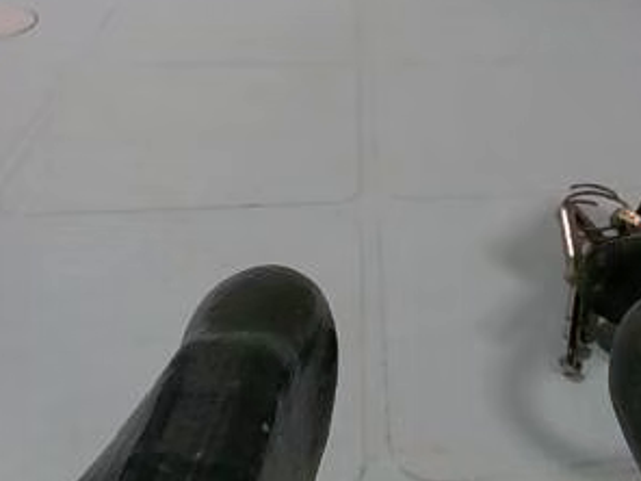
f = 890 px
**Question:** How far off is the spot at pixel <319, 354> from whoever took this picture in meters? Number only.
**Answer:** 0.095

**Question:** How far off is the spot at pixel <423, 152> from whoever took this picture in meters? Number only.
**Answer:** 0.278

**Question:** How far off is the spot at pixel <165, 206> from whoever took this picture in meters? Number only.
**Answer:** 0.248

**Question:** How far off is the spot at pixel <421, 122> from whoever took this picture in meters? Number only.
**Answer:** 0.298

